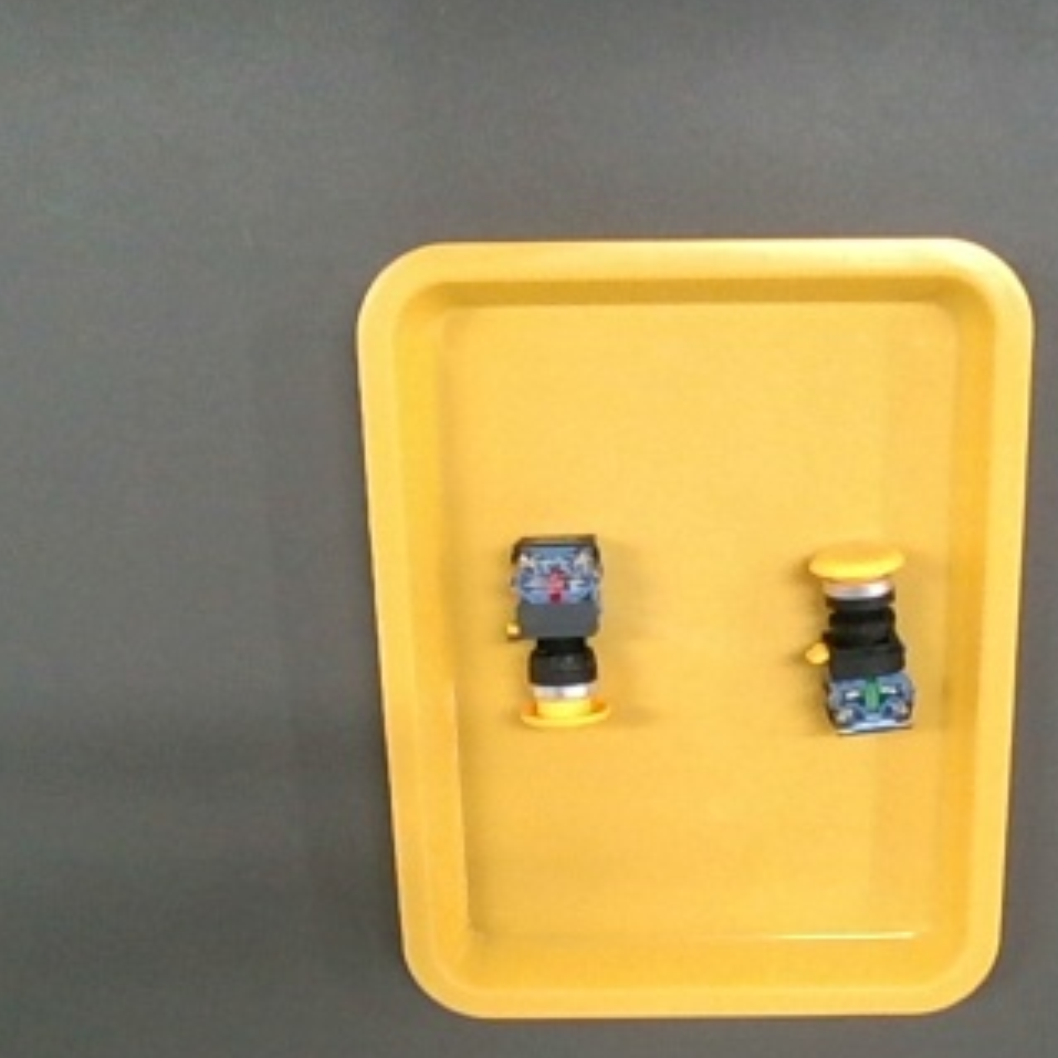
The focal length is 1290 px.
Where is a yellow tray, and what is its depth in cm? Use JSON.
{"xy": [727, 409], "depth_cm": 53.3}
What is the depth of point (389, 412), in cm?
50.8
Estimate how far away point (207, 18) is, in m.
0.499
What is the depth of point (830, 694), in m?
0.538
